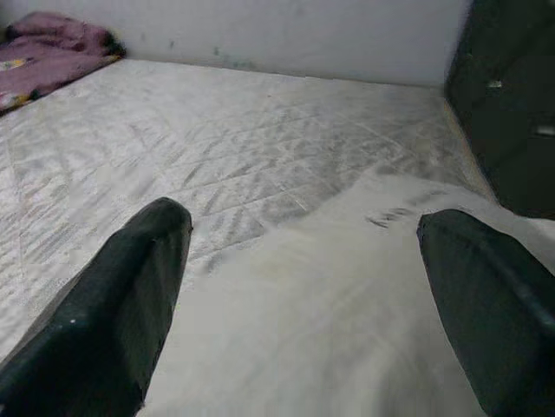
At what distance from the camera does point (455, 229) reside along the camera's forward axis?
0.086 metres

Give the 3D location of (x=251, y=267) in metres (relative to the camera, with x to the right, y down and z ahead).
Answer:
(-0.030, 0.068, 0.394)

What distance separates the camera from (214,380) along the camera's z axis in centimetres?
28.6

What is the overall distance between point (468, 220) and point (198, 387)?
0.266 meters

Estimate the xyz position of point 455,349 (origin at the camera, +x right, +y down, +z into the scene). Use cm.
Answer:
(4.3, 3.5, 8.6)

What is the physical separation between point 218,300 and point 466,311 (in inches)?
11.98

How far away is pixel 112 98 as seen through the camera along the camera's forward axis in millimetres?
1101

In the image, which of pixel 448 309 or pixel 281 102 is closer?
pixel 448 309

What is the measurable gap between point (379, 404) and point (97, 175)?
28.44 inches

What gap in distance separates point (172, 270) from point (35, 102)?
49.59 inches

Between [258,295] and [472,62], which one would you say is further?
[472,62]

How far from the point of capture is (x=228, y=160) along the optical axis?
831 mm

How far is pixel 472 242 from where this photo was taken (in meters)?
0.079

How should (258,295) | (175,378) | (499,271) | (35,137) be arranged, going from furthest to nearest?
(35,137)
(258,295)
(175,378)
(499,271)

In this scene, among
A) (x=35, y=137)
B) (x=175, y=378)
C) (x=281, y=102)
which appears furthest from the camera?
(x=281, y=102)

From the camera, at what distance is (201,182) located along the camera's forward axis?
76.0 centimetres

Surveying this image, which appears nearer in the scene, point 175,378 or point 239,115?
point 175,378

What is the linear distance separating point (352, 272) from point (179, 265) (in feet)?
0.941

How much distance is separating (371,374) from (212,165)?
2.035 feet

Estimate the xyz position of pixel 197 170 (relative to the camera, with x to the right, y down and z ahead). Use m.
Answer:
(-0.180, -0.078, 0.793)

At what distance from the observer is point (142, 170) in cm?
78.7

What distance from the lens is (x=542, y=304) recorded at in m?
0.061

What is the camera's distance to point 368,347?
0.295 m
